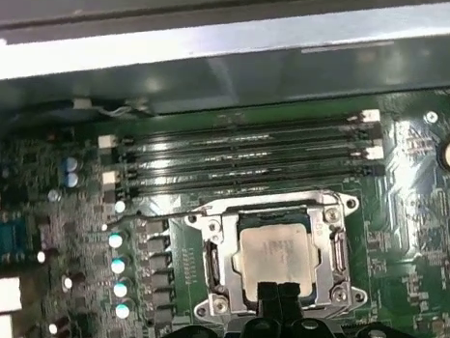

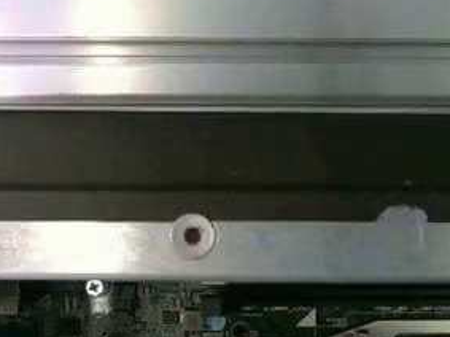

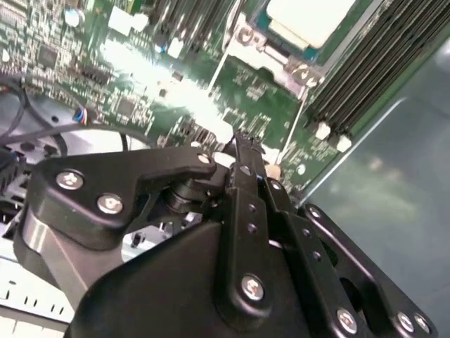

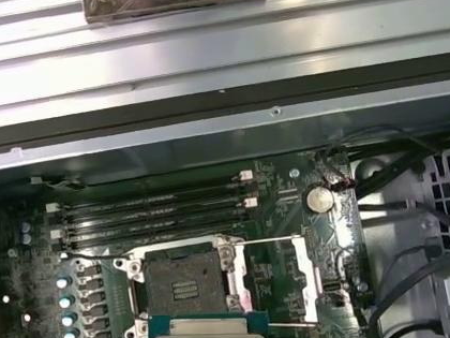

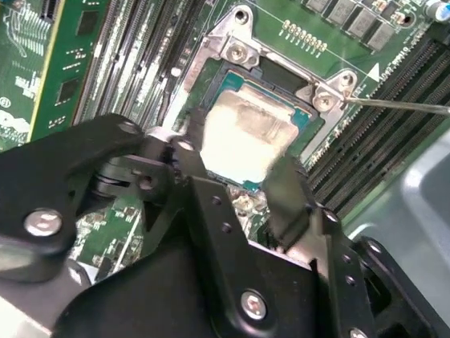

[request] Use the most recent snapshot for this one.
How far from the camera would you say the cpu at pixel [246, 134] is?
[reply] 6.1 inches.
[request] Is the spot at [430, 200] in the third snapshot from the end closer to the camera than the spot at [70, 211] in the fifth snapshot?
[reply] No.
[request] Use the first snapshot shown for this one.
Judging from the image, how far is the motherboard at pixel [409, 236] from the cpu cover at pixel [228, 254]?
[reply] 4.2 inches.
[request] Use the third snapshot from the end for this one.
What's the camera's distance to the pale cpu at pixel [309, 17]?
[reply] 6.5 inches.
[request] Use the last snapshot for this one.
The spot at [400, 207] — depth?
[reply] 6.8 inches.
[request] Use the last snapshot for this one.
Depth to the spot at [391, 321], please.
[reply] 3.6 inches.
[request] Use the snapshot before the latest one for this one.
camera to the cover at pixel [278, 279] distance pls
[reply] 12.9 inches.
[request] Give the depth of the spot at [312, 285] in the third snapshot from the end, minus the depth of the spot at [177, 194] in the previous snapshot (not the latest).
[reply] -10.1 inches.
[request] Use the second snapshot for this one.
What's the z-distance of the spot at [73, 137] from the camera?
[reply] 2.7 inches.
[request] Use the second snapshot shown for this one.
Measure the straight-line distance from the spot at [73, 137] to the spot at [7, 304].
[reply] 5.7 inches.
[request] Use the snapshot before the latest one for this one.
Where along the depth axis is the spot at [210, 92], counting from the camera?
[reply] 7.4 inches.
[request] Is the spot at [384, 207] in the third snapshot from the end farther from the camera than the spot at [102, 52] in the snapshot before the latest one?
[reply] No.
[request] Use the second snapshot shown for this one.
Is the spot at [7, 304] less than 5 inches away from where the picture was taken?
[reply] No.
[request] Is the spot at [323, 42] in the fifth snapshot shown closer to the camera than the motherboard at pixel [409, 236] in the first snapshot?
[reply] Yes.
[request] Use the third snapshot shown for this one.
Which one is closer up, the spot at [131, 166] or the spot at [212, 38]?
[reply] The spot at [131, 166].
